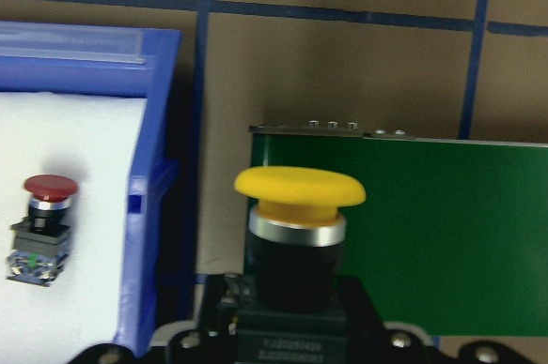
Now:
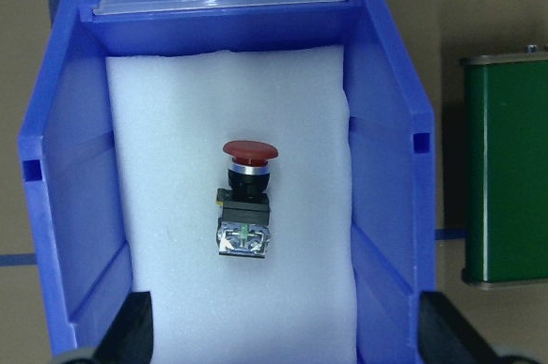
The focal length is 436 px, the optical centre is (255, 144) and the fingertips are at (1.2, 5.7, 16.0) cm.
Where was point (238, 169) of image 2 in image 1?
[33, 204]
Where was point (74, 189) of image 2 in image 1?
out of view
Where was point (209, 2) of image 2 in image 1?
[28, 51]
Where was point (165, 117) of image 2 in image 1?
out of view
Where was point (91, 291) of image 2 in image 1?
out of view
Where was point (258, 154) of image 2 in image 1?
[53, 191]
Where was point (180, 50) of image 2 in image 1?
[7, 87]
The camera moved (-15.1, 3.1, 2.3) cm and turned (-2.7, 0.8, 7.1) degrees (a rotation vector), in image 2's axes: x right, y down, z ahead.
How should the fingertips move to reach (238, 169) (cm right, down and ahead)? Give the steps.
Match in image 1: (33, 204)
Lens distortion: small
With the camera's turn undone = (33, 204) rotated by (2.7, -0.8, -7.1) degrees = (35, 211)
Disparity in x = 35 − 238 = -203 px
Pixels from centre = 35 − 255 = -220 px
Depth = (focal length × move right − pixels from centre × move ahead) ÷ disparity = (436 × (-15.1) − (-220) × 2.3) ÷ (-203) = (-6583.6 − (-506)) ÷ (-203) = -6077.6 ÷ (-203) = 29.9 cm
Right of the camera = (x − centre x) × depth ÷ focal length = (238 − 255) × 29.9 ÷ 436 = -1.2 cm
Down from the camera = (y − centre y) × depth ÷ focal length = (169 − 144) × 29.9 ÷ 436 = 1.7 cm
From the fingertips = (right, down, depth) − fingertips = (-1.2, 1.7, 29.9) − (1.2, 5.7, 16.0) = (-2.4, -4.0, 13.9) cm
Is that point where the fingertips would close? no
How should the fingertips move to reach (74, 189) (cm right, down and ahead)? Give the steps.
Match in image 1: out of view, so can't triangulate
Depth by eye ≈ 24.6 cm
Right of the camera = (x − centre x) × depth ÷ focal length = (74 − 255) × 24.6 ÷ 436 = -10.2 cm
Down from the camera = (y − centre y) × depth ÷ focal length = (189 − 144) × 24.6 ÷ 436 = 2.5 cm
From the fingertips = (right, down, depth) − fingertips = (-10.2, 2.5, 24.6) − (1.2, 5.7, 16.0) = (-11.4, -3.2, 8.6) cm
Is that point where the fingertips would close? no
